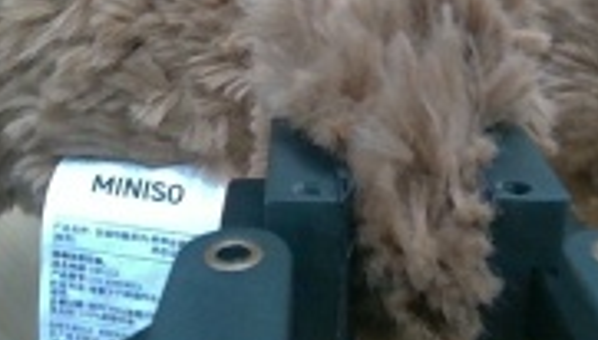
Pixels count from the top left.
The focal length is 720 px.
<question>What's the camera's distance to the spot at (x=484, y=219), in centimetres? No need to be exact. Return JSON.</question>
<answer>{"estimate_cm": 8}</answer>
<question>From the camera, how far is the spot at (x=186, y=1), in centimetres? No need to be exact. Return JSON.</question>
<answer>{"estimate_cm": 15}</answer>
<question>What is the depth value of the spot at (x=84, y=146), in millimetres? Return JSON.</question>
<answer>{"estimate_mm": 157}</answer>
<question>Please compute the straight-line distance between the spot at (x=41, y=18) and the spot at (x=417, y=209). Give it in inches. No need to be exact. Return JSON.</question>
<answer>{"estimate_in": 4}</answer>
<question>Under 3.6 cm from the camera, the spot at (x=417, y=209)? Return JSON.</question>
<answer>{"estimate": false}</answer>
